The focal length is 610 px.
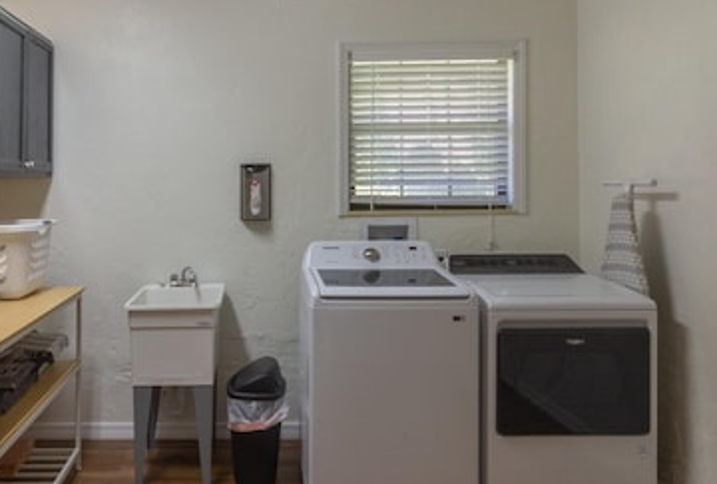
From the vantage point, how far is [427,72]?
3416mm

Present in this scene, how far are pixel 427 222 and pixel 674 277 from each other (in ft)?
4.24

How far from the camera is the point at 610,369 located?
234 centimetres

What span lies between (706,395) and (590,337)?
513mm

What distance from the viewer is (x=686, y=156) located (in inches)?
97.3

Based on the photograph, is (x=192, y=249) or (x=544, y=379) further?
(x=192, y=249)

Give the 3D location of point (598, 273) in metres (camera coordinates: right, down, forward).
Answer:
(1.22, 0.16, 3.05)

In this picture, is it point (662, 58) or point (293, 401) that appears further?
point (293, 401)

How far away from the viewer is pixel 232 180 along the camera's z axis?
3.37m

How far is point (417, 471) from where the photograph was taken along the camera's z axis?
2.36 m

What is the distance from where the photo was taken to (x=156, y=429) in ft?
10.8

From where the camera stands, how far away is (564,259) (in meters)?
3.09

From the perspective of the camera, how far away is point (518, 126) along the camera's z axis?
11.0 feet

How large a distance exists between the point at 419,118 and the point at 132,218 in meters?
1.64

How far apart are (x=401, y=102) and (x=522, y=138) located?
0.69m

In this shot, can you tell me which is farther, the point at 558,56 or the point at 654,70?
the point at 558,56

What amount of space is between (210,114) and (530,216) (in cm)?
182

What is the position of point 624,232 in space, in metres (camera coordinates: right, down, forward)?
(1.16, -0.04, 2.64)

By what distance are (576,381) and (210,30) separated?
2559 mm

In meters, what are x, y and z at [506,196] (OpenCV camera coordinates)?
(0.83, -0.25, 3.39)

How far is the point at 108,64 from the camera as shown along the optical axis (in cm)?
337
